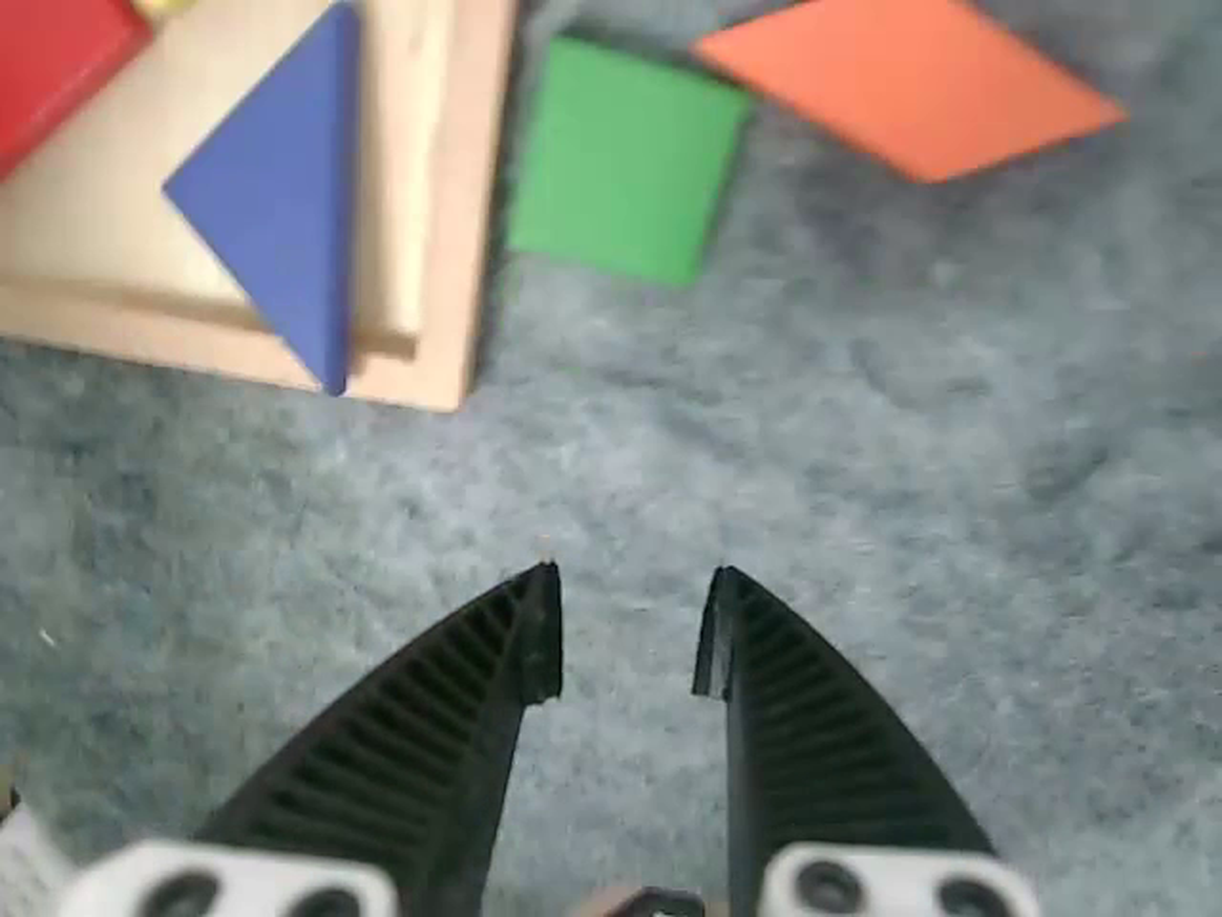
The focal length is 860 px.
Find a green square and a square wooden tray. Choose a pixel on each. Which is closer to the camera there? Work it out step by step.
Green square: pixel (634, 138), depth ~ 15.2 cm
Square wooden tray: pixel (107, 276), depth ~ 17.3 cm
Depths: 15.2 < 17.3
Answer: green square
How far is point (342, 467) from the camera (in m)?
0.193
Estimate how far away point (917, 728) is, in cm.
22.0
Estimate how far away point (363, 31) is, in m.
0.152
